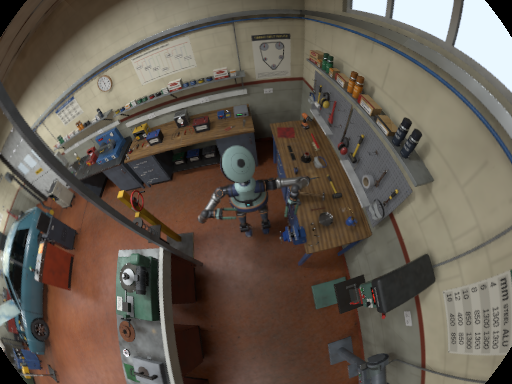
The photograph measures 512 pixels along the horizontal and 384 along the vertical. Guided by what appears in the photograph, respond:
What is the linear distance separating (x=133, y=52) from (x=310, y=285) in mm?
4102

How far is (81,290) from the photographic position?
82.28 inches

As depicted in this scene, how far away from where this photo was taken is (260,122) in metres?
3.205

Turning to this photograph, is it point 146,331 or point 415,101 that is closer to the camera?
point 415,101

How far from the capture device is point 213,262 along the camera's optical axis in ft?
7.936

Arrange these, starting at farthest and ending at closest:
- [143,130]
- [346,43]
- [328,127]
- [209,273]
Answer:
[143,130] → [209,273] → [328,127] → [346,43]

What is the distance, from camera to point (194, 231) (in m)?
2.701

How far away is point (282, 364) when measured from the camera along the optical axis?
155.7 cm

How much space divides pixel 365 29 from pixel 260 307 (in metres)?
3.079

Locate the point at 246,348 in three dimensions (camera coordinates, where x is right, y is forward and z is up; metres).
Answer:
(-0.124, 1.728, -2.046)

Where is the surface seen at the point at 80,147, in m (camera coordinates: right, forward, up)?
(-3.990, 2.614, 1.012)

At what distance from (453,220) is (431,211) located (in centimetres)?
18.8

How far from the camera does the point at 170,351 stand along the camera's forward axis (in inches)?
40.27

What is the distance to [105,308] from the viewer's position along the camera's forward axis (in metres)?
1.961

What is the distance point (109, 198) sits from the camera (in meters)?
3.262

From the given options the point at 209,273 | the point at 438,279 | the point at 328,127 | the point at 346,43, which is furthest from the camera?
the point at 209,273

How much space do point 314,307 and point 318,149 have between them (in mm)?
2092

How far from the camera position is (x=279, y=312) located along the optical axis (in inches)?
77.77

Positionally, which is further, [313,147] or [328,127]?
[313,147]

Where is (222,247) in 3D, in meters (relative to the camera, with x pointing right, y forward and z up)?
(-0.492, 2.532, -0.816)

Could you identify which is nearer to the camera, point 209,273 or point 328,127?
point 328,127

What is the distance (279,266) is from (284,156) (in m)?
1.468

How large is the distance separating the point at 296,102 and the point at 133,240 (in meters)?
3.871
